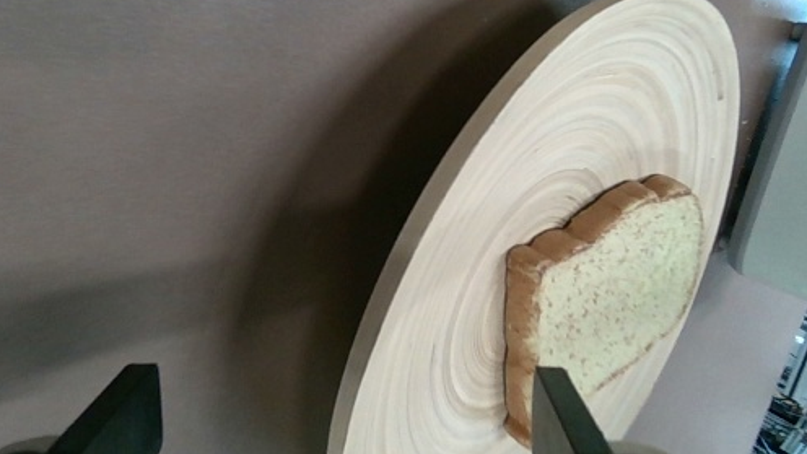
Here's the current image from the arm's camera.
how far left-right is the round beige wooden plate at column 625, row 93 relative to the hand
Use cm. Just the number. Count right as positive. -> +11.5
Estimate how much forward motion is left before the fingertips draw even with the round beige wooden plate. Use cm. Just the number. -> 11.9
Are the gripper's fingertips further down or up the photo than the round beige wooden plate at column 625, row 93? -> down
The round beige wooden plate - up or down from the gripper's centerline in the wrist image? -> up
